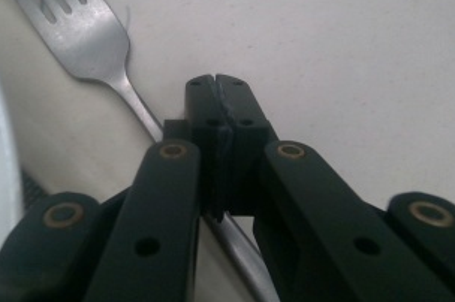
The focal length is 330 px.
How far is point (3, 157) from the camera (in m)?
0.07
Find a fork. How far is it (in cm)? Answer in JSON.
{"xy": [75, 23], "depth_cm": 10.7}
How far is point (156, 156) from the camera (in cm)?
7.7
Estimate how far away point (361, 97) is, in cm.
11.9
